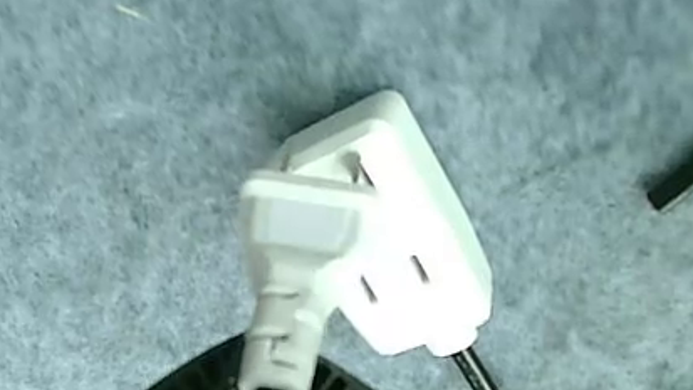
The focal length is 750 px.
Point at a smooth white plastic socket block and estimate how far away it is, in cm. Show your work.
Location: (420, 286)
Edge pixels: (338, 112), (445, 355)
Size in pixels = sqrt((445 - 338)^2 + (355 - 112)^2) = 266 px
Actual size: about 5.5 cm
Distance = focal length * actual size / size in pixels = 750 * 5.5 / 266 = 15.5 cm
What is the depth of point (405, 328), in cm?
15.6
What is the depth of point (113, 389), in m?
0.210
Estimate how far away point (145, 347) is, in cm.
20.0
